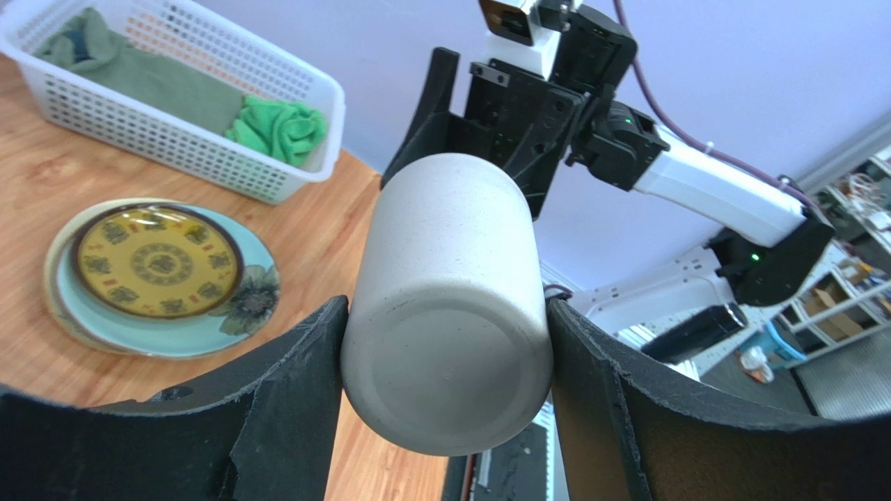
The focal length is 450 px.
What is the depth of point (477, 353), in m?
0.130
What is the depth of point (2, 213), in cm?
43.3
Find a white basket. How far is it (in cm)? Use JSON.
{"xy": [168, 26], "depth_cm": 63.9}
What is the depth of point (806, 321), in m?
3.936
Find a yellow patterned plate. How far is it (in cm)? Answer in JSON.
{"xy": [159, 265], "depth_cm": 46.4}
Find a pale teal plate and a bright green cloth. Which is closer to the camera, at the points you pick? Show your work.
Pale teal plate: at (184, 338), depth ~ 42.7 cm
Bright green cloth: at (280, 127), depth ~ 61.4 cm
Compare the depths: 42.7 < 61.4
Answer: pale teal plate
